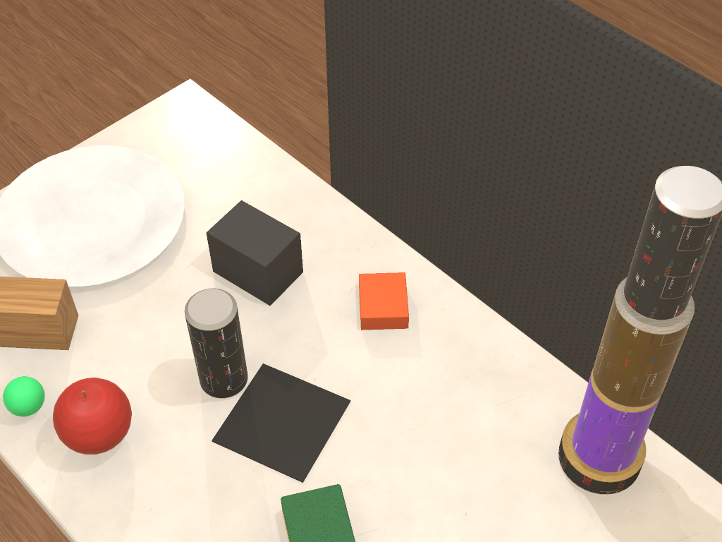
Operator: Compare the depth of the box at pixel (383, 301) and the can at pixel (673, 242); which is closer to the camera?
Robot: The can.
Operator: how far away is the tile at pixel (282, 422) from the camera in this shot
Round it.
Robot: 114 cm.
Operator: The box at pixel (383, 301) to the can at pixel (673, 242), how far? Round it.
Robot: 47 cm.
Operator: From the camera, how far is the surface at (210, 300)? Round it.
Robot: 108 cm.
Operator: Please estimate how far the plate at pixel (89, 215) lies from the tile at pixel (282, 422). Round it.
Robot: 39 cm.
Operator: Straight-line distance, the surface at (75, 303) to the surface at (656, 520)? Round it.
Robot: 69 cm.
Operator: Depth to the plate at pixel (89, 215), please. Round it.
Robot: 133 cm.
